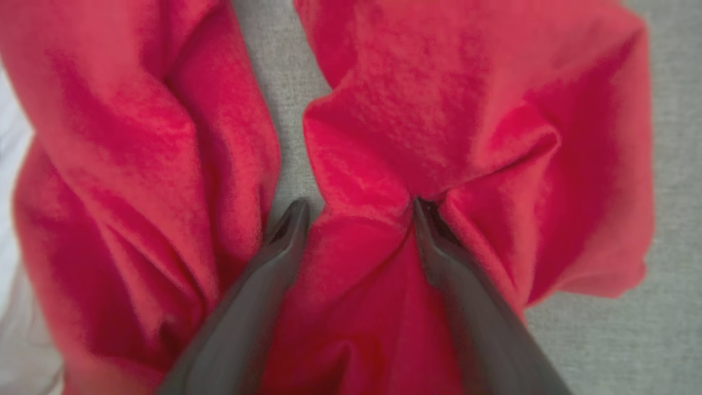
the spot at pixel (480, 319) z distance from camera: 6.1 cm
